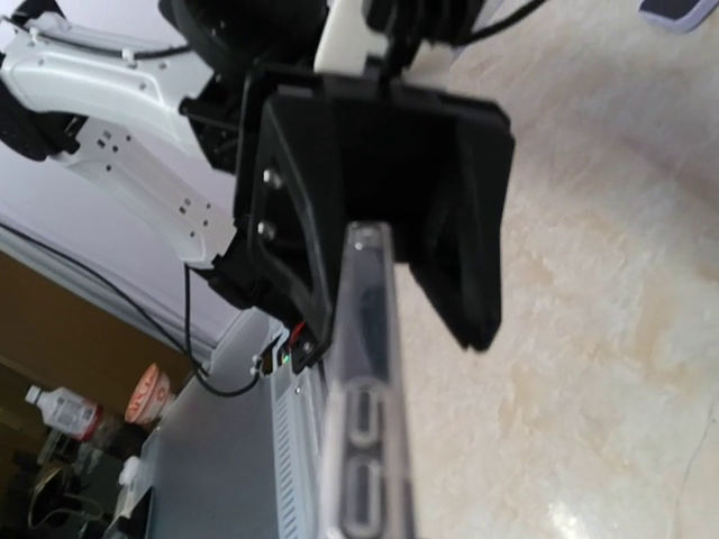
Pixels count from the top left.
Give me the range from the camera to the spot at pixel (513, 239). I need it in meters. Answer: 0.43 m
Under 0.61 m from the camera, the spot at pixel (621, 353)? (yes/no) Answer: yes
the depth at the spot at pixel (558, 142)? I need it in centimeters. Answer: 45 cm
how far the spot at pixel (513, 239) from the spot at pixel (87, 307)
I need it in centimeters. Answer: 146 cm
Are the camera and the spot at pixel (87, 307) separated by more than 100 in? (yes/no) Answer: no
